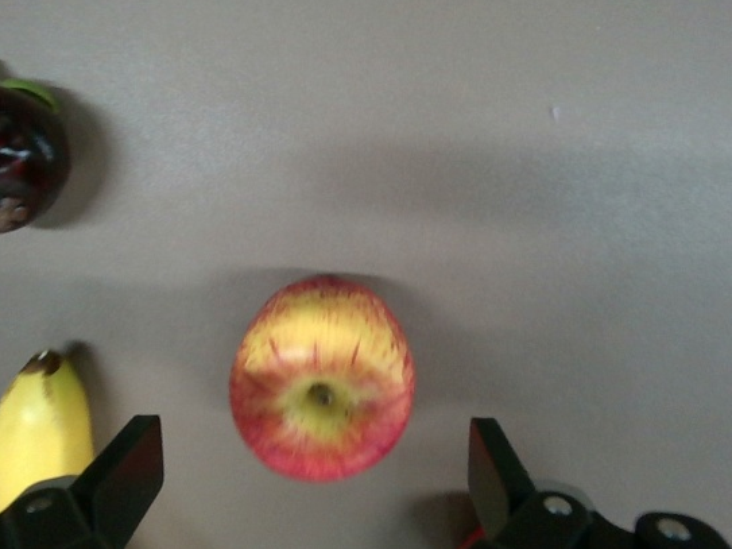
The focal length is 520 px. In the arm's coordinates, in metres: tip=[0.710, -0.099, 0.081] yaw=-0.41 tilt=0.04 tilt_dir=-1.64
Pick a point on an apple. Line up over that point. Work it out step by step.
Apple: at (324, 379)
Where the gripper would land: (318, 415)
Offset right in the picture ≈ 0.002 m
Offset up in the picture ≈ 0.014 m
Picture right, in the arm's axes = (cos(yaw), sin(yaw)) = (cos(-0.41), sin(-0.41)) = (0.917, -0.399)
Picture up, in the arm's axes = (-sin(yaw), cos(yaw)) = (0.399, 0.917)
Move = offset right × picture right + offset up × picture up = 0.002 × (0.917, -0.399) + 0.014 × (0.399, 0.917) = (0.007, 0.012) m
New position = tip + move = (0.710, -0.099) + (0.007, 0.012) = (0.717, -0.087) m
Distance to move = √(0.007² + 0.012²) = 0.014 m
Lined up already (within 0.02 m)? 0.014 < 0.02, so yes
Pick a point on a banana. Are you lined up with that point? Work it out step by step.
Banana: at (41, 425)
Where the gripper would land: (318, 415)
Offset right in the picture ≈ -0.119 m
Offset up in the picture ≈ -0.017 m
Picture right, in the arm's axes = (cos(yaw), sin(yaw)) = (cos(-0.41), sin(-0.41)) = (0.917, -0.399)
Picture up, in the arm's axes = (-sin(yaw), cos(yaw)) = (0.399, 0.917)
Move = offset right × picture right + offset up × picture up = -0.119 × (0.917, -0.399) + (-0.017) × (0.399, 0.917) = (-0.116, 0.032) m
New position = tip + move = (0.710, -0.099) + (-0.116, 0.032) = (0.594, -0.067) m
Distance to move = √((-0.116)² + 0.032²) = 0.120 m
Lined up (within 0.02 m)? 0.120 ≥ 0.02, so no
